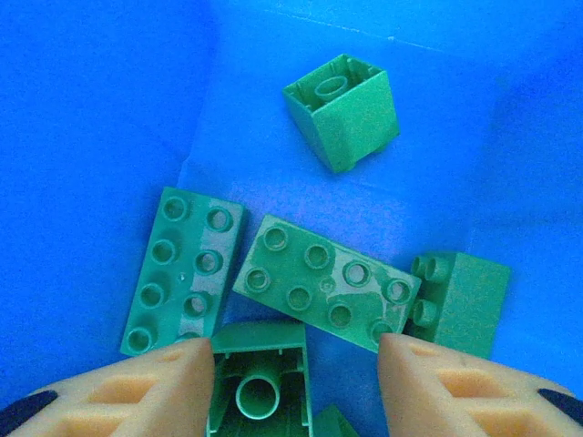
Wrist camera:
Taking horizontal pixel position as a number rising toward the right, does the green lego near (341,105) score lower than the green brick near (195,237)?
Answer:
no
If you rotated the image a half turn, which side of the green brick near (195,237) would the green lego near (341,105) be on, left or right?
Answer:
left
